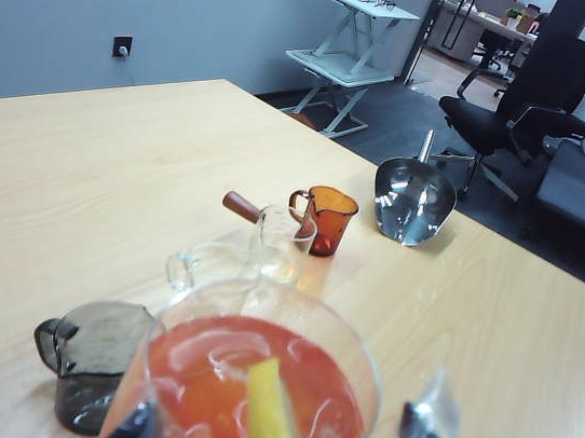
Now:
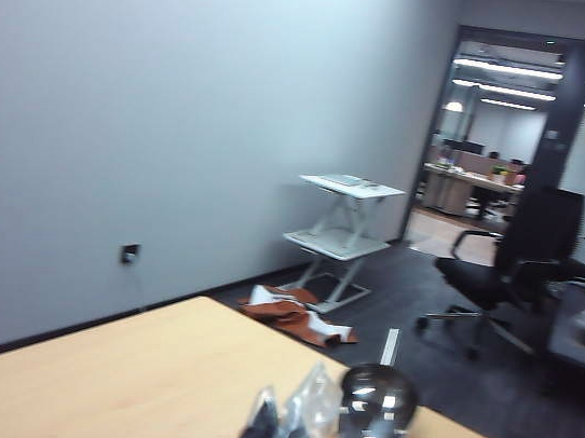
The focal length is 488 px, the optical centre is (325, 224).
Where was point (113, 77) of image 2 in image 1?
out of view
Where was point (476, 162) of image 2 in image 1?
[492, 1]
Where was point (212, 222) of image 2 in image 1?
[210, 25]
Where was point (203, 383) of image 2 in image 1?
[241, 156]
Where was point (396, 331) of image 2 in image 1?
hidden
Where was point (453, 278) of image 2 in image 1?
[456, 119]
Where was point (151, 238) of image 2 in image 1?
[145, 33]
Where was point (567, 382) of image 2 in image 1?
[543, 228]
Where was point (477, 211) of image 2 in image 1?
[482, 59]
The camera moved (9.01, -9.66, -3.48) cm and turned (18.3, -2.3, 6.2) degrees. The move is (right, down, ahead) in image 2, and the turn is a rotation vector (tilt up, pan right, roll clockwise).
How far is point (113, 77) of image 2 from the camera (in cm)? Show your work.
Match in image 1: out of view, so can't triangulate
Depth by eye ≈ 188.3 cm
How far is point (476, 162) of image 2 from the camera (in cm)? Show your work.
Match in image 1: (492, 1)
Lens distortion: small
Without the rotation = (492, 1) rotated by (-18.3, 2.3, -6.2) degrees = (483, 153)
Parallax in y = 153 - 162 = -9 px, too small to triangulate
Depth by eye ≈ 563.1 cm
